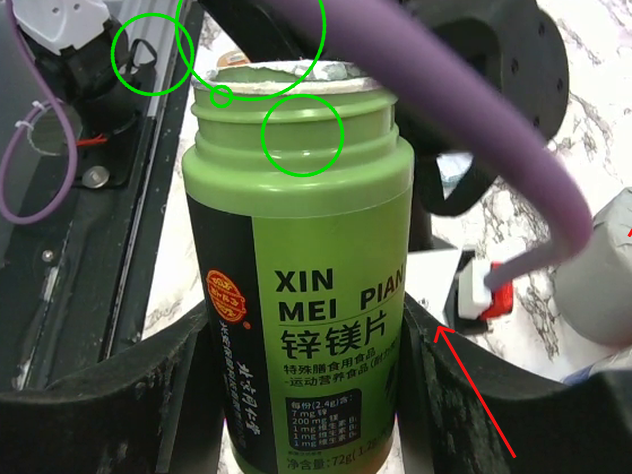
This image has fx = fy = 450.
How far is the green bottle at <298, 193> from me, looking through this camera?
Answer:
about 74 millimetres
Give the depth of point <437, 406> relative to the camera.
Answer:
about 83 millimetres
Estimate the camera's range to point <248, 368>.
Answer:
about 95 millimetres
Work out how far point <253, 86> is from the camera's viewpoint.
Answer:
about 71 millimetres
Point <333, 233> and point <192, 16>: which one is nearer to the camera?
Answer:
point <333, 233>
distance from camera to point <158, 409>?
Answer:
about 81 millimetres
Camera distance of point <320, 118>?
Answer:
about 72 millimetres
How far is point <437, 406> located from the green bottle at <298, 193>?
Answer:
about 48 millimetres
